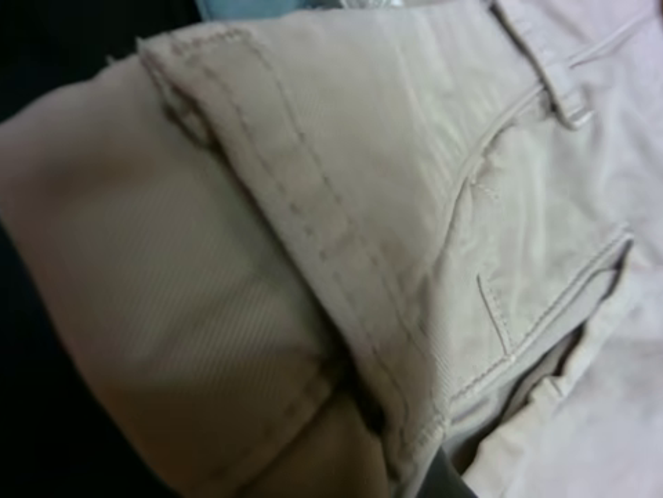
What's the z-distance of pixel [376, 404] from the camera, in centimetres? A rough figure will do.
It's 10cm away.
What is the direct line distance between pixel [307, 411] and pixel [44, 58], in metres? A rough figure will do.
approx 0.11m
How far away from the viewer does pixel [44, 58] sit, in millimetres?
Maybe 115mm.
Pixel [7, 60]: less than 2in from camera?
No
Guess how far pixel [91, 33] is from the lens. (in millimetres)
Maybe 118mm.
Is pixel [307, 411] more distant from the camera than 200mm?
No
